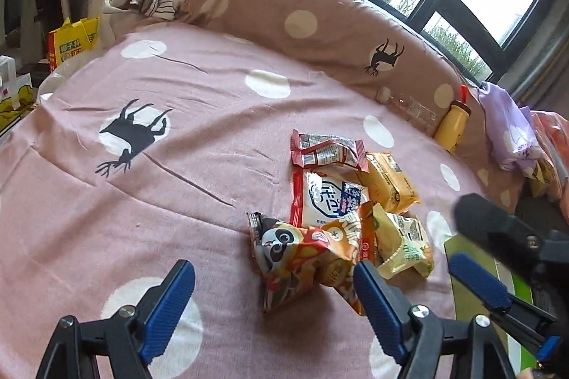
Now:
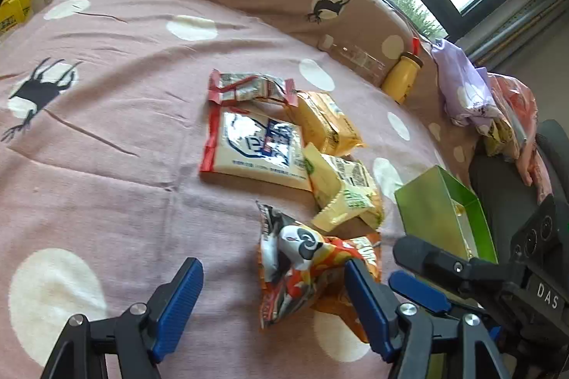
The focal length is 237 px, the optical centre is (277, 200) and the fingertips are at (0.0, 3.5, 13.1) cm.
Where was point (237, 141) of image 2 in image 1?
[319, 203]
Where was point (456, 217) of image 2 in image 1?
[496, 266]
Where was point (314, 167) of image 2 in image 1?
[379, 224]
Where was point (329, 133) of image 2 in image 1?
[391, 193]
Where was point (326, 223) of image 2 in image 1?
[387, 271]
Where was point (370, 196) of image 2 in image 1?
[424, 249]
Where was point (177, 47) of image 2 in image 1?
[260, 106]
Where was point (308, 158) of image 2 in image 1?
[375, 216]
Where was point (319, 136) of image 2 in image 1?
[383, 196]
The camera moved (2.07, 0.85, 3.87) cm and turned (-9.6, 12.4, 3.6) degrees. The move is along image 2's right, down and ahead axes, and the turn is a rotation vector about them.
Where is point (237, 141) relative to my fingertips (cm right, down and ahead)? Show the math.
Same point in image 1: (319, 203)
Lens distortion: small
Without the rotation = (319, 203) rotated by (9.6, -12.4, -3.6) degrees = (266, 162)
Shift in x = 266 - 237 = 29 px
Pixels from centre = 266 - 277 = -11 px
Depth = (focal length * move right - pixels from centre * move ahead) / shift = (237 * 2.07 - (-11) * 3.87) / 29 = (490.59 - (-42.57)) / 29 = 533.16 / 29 = 18.4 cm
Right of the camera ~ -3.2 cm
Down from the camera ~ -4.7 cm
Offset = (right, down, depth) - fingertips = (-3.2, -4.7, 18.4) - (0.0, 3.5, 13.1) = (-3.2, -8.2, 5.3) cm
Between the fingers? no
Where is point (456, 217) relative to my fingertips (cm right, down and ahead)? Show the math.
Same point in image 1: (496, 266)
Lens distortion: too large to triangulate
Depth ~ 20.3 cm
Right of the camera ~ 19.5 cm
Down from the camera ~ 1.9 cm
Offset = (right, down, depth) - fingertips = (19.5, 1.9, 20.3) - (0.0, 3.5, 13.1) = (19.5, -1.6, 7.2) cm
Between the fingers? no
